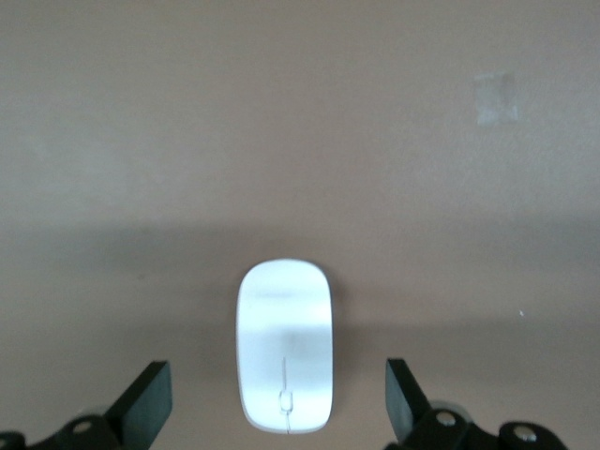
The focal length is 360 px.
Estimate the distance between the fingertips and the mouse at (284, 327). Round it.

0.07 m.

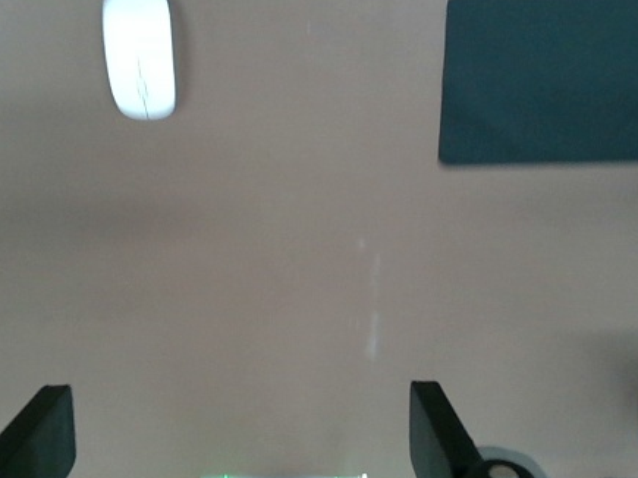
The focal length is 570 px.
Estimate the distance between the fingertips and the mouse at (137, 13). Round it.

0.41 m.

